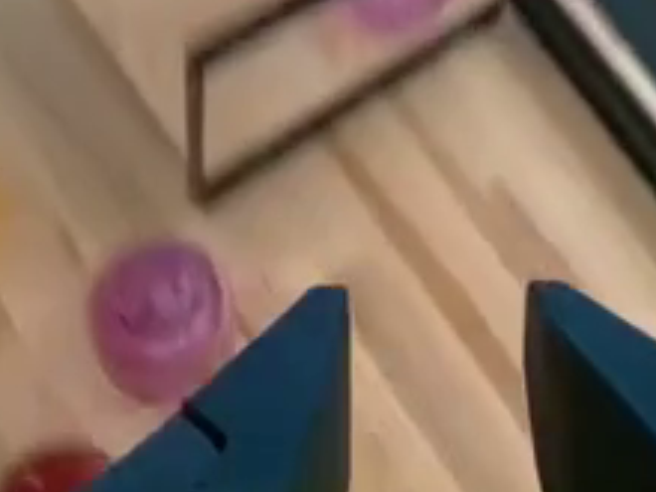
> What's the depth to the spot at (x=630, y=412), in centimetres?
7.5
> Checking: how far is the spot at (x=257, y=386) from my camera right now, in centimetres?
7.9
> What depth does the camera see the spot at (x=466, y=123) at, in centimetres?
52.8
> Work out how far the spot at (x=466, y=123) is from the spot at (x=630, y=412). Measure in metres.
0.463
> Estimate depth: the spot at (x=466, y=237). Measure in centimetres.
51.3
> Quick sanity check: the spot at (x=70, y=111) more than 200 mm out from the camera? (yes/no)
yes
